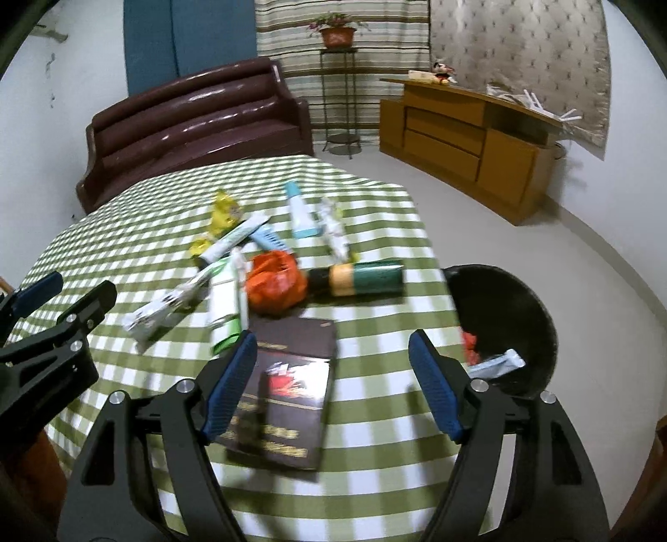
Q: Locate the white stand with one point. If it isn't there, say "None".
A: None
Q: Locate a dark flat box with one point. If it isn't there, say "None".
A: column 291, row 387
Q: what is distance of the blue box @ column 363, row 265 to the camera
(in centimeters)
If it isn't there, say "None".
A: None
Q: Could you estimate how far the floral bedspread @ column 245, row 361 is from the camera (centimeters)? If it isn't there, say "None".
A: None
